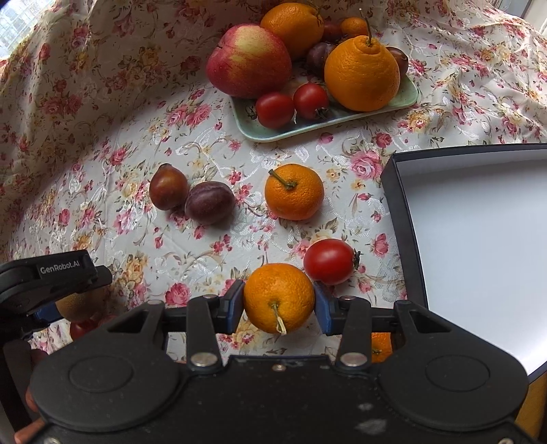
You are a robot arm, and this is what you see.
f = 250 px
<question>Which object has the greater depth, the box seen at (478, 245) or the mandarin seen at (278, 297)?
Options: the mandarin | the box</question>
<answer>the box</answer>
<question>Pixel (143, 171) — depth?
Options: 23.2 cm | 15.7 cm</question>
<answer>23.2 cm</answer>
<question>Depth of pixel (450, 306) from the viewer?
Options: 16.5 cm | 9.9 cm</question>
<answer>16.5 cm</answer>
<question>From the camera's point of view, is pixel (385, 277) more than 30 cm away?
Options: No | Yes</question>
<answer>No</answer>
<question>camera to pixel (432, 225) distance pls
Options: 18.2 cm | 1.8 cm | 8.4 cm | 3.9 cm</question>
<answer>18.2 cm</answer>
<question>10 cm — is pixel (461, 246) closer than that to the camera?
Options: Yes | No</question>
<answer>No</answer>
